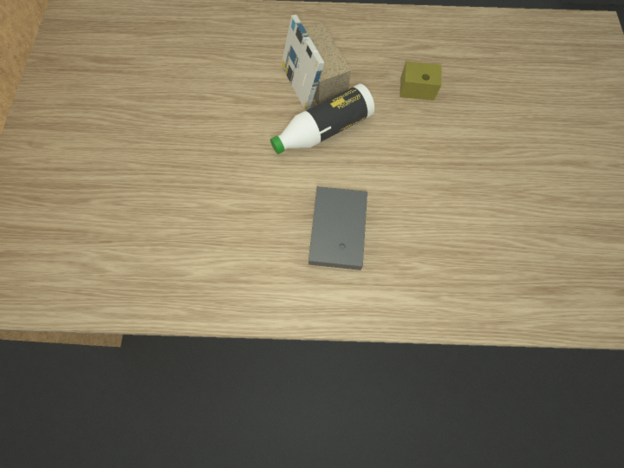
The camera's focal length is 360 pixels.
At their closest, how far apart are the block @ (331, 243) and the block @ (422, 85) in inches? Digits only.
9

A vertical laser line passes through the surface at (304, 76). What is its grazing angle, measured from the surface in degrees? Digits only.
14

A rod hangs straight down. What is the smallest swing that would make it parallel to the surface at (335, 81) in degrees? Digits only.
1

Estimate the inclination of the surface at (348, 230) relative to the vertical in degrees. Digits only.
90

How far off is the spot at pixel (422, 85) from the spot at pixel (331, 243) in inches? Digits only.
14

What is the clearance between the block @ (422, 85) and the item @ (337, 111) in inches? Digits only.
3

